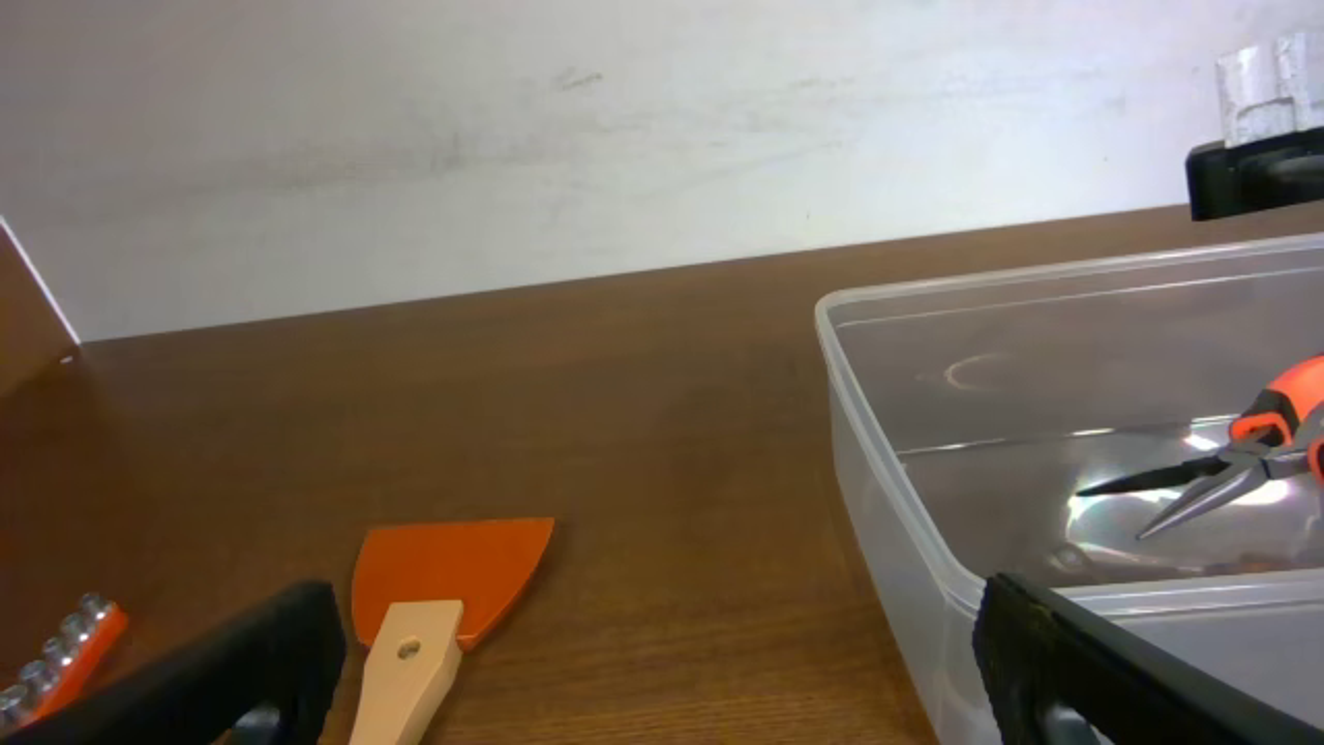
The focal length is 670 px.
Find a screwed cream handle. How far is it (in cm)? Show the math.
Pixel: (416, 652)
Edges: (365, 664), (452, 682)
Span in the image = √((452 − 365)² + (682 − 664)²) = 89 px
Real span ≈ 3.6 cm
Depth = focal length × real span ÷ span in the image = 670 × 3.6 ÷ 89 = 27.1 cm
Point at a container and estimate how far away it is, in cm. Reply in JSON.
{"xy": [1031, 381], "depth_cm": 34.4}
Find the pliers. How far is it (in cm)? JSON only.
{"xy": [1271, 452], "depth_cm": 27.2}
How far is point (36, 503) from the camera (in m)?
0.423
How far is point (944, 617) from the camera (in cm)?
19.2
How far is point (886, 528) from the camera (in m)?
0.233
